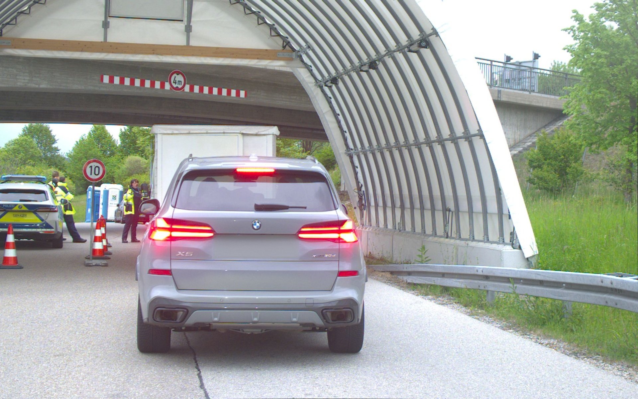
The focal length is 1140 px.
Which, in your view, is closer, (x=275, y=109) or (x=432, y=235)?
(x=432, y=235)

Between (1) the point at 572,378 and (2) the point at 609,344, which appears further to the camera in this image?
(2) the point at 609,344

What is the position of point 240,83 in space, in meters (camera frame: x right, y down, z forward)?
(-2.76, -4.01, 41.07)

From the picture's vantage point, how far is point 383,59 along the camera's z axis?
22.2 m

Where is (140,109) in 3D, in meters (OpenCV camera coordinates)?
(-6.96, -3.37, 44.94)

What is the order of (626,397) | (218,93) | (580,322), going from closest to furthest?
1. (626,397)
2. (580,322)
3. (218,93)

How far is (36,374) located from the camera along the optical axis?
9.01 metres

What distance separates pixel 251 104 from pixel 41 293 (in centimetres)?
3302

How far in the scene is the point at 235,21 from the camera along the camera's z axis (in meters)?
26.8

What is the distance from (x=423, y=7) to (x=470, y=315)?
6769 mm

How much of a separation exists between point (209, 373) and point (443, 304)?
634cm

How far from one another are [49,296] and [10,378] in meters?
6.30

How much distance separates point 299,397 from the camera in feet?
27.0

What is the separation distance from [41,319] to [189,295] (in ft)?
12.7

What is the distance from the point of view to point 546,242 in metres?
17.8

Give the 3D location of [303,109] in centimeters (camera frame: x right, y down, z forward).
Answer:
(-57, -372, 4979)

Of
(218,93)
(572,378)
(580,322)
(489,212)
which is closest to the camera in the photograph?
(572,378)

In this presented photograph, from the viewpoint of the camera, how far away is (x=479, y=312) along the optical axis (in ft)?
46.2

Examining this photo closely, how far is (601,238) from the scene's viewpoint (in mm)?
16854

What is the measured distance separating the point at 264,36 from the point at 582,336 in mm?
16399

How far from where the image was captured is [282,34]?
27.1m

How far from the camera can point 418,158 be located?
22.8m

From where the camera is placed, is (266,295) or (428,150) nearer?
(266,295)
